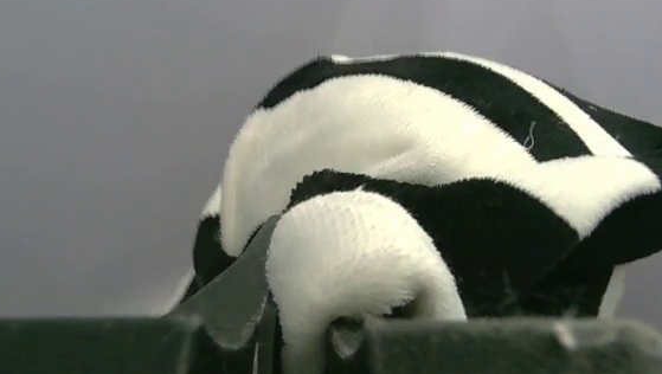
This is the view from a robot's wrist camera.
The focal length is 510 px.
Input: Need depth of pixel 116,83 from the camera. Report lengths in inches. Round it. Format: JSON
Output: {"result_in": 22}
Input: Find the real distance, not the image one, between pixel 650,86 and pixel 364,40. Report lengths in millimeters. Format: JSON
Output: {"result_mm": 402}
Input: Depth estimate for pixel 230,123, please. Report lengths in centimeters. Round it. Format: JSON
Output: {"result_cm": 75}
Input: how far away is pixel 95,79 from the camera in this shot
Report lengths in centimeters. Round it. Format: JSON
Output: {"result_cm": 52}
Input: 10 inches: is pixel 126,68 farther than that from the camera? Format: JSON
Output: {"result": true}
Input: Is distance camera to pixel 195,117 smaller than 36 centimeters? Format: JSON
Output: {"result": false}
